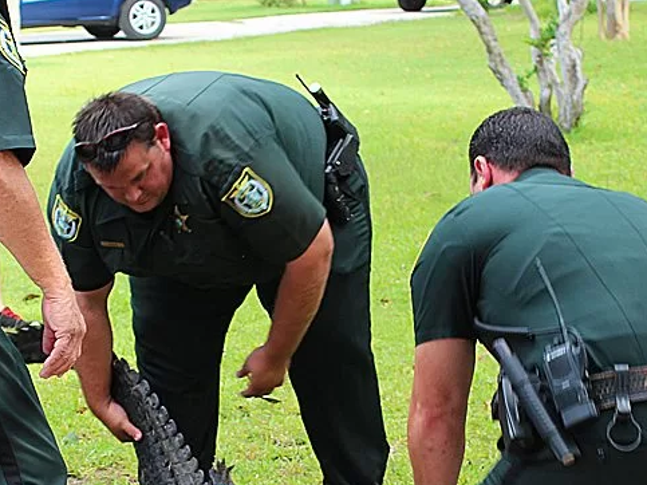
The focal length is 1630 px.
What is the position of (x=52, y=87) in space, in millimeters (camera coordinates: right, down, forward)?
(-2882, -1648, 17315)

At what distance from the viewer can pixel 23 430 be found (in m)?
3.45

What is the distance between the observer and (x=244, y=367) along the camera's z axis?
4710 millimetres

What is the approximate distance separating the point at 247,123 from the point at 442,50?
17.5m

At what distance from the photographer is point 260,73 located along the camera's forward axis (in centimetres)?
1853

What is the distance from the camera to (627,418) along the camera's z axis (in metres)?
2.99

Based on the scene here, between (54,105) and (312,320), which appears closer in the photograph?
(312,320)

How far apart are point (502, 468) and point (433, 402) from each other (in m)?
0.25

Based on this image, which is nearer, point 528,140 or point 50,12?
point 528,140

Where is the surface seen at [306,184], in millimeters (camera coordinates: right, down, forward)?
(-49, -164, 4582)

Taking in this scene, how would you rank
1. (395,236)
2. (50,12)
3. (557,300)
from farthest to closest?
(50,12)
(395,236)
(557,300)

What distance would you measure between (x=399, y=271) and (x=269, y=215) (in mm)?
4775

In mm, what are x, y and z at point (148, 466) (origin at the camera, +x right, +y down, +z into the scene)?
(-509, 650, 4696)

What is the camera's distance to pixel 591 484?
9.92 feet

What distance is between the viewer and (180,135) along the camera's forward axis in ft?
13.9

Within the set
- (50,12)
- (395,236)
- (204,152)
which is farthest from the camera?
(50,12)

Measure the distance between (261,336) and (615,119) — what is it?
25.2ft

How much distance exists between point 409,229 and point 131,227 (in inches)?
229

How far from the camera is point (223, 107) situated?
169 inches

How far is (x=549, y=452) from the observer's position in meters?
3.05

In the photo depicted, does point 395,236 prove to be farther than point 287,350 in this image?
Yes

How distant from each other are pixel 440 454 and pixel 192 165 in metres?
1.17

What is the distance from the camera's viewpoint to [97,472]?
574 cm
